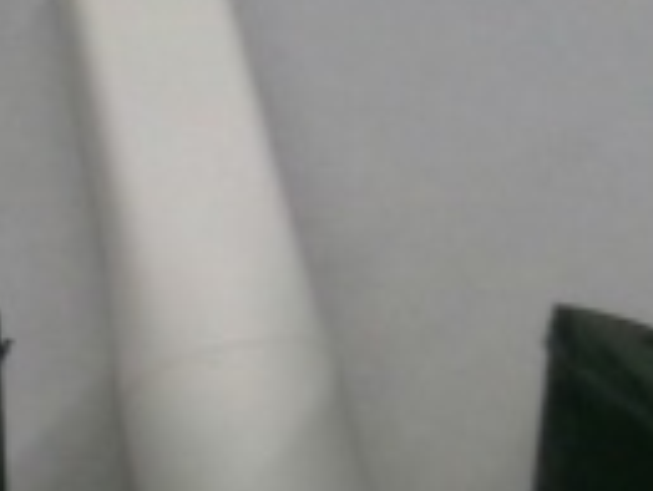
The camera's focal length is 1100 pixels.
- Please tell me the depth of the point at [129, 437] as seen from the camera. [cm] Round it. Spell it out.
- eleven centimetres
- Camera distance of the point at [108, 437] (cm)? Round it. Spell it out.
- thirteen centimetres
- How far back from the lens is the point at [215, 154] (cm)? Round it. Spell it out.
- twelve centimetres
- How far is the point at [402, 412] from me, looking through this camera (cm)? Round it. Spell it out.
- thirteen centimetres
- dist the point at [134, 103] to the point at [286, 316] (cm)? Round it. Spell it out.
- three centimetres
- Judging by depth only, is the point at [134, 103] nearer to the viewer than the point at [7, 103]?
- yep
